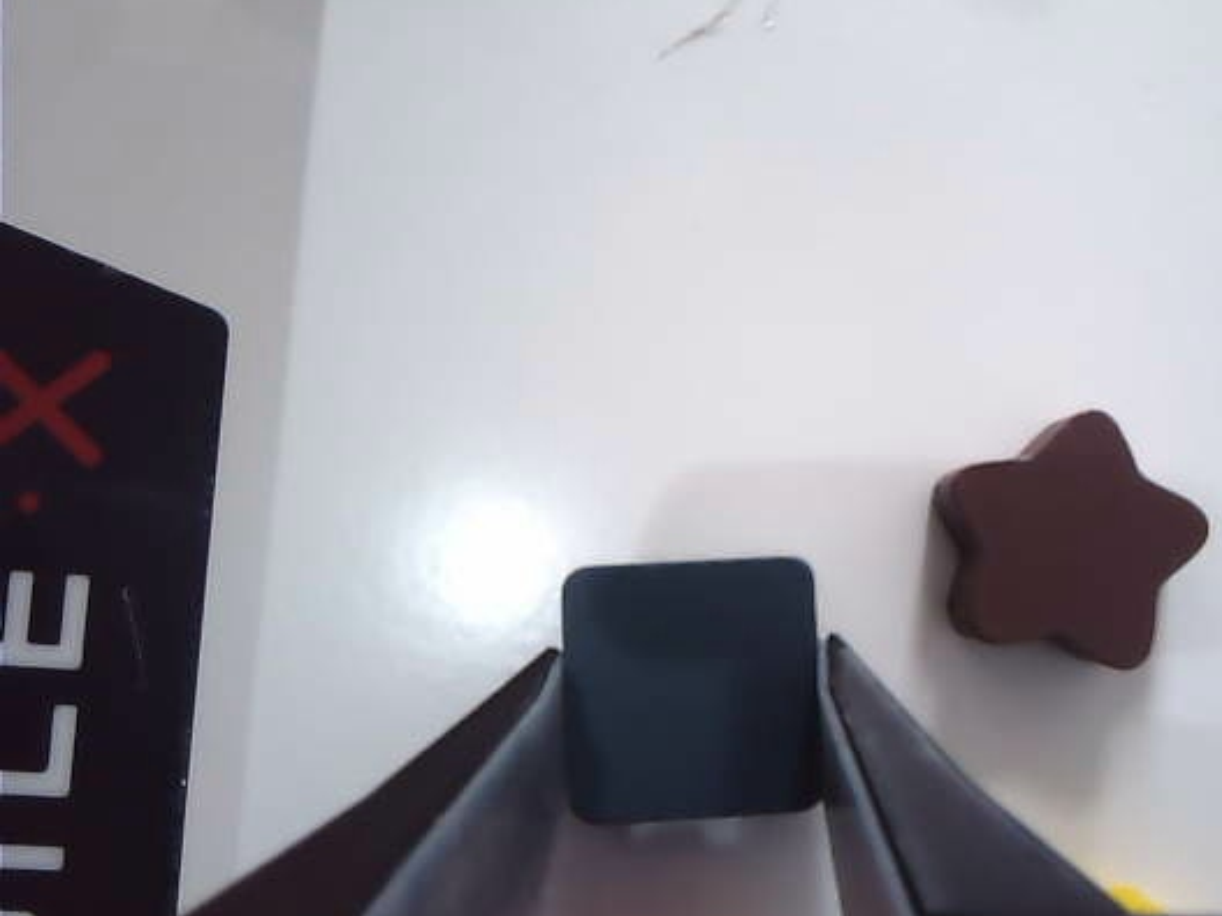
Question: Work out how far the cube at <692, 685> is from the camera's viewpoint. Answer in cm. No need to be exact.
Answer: Somewhere near 13 cm.

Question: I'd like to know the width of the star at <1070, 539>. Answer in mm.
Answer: It's about 32 mm across.

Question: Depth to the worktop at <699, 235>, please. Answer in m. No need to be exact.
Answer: About 0.15 m from the camera.

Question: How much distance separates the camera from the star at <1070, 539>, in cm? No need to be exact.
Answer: Somewhere near 13 cm.

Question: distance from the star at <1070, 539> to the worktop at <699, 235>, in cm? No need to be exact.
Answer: Straight line: 6 cm.

